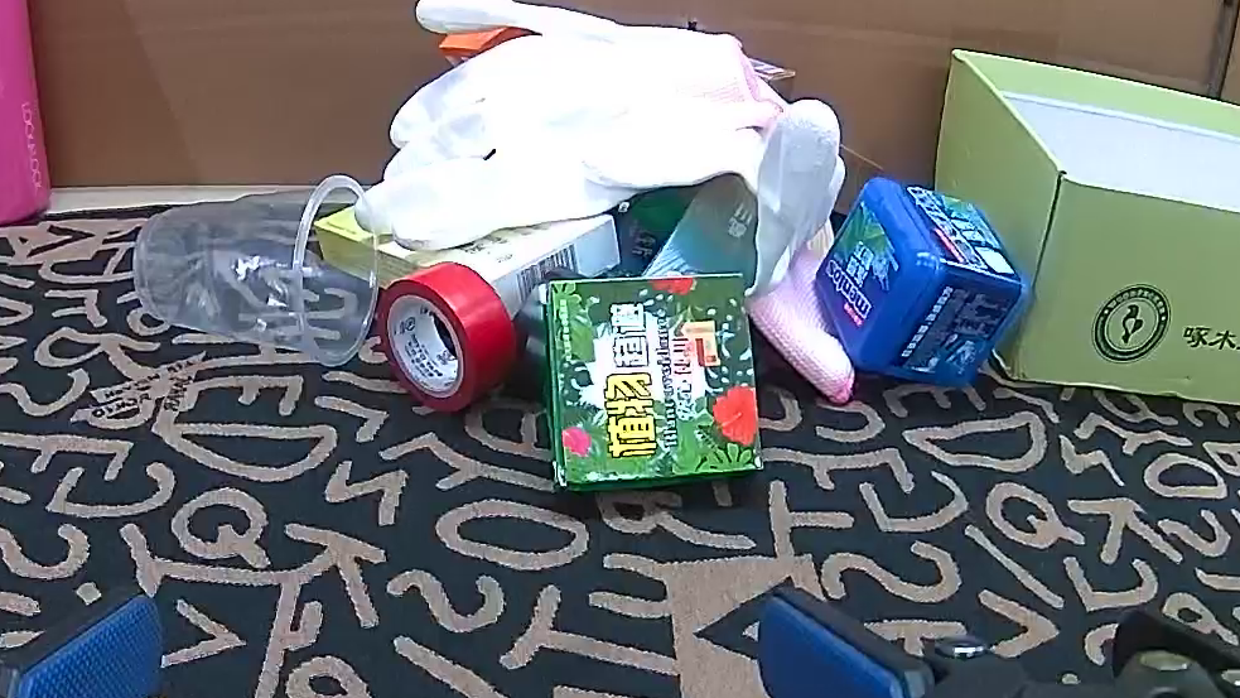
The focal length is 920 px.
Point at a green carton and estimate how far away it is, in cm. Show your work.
Location: (655, 379)
Edge pixels: (545, 388), (754, 375)
Apparent size = √((754 - 545)² + (388 - 375)²) = 209 px
Physical size ≈ 6.0 cm
Distance from the camera = focal length × physical size / apparent size = 920 × 6.0 / 209 = 26.4 cm
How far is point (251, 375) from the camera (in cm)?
30.5
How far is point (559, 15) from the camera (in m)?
0.335
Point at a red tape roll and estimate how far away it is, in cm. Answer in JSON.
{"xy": [447, 335], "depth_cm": 28.9}
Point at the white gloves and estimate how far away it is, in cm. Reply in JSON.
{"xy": [598, 120], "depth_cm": 31.8}
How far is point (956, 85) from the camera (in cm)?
38.3
